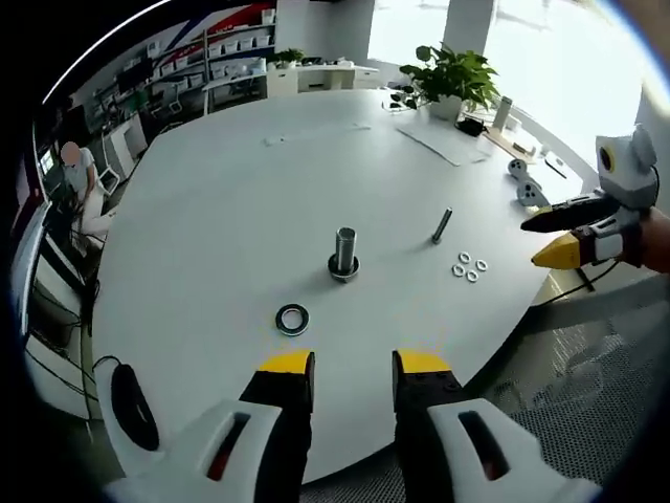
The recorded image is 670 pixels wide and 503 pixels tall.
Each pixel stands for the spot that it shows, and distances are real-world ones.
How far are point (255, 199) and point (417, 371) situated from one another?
0.34 metres

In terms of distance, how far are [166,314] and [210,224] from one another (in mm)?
156

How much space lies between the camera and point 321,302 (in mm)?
239

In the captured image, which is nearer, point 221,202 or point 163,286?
point 163,286

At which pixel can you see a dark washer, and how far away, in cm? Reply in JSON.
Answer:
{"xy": [292, 319], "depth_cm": 22.4}

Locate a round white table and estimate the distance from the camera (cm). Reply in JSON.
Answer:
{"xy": [230, 210], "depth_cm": 31.9}

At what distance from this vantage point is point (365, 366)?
200 millimetres

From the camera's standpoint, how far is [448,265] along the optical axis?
0.930ft

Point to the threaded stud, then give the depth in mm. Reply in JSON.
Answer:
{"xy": [344, 254], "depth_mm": 225}

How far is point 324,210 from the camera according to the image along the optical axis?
0.33 m

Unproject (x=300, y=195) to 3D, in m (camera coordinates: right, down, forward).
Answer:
(-0.081, -0.097, 0.348)

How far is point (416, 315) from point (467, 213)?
235 mm

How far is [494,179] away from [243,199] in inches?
22.92

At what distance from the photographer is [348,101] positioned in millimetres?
770

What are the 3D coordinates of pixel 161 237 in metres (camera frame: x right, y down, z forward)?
(-0.320, -0.030, 0.274)

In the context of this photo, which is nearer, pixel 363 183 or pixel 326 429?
pixel 326 429

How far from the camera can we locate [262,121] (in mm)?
585

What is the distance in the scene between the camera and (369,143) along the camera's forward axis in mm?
495

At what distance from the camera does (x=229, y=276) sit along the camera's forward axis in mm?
248

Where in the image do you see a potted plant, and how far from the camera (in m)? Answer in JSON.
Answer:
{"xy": [453, 79], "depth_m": 0.570}

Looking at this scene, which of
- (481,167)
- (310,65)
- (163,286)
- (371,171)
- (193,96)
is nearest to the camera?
(163,286)

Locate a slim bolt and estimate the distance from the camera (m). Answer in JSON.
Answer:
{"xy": [442, 225], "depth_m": 0.281}
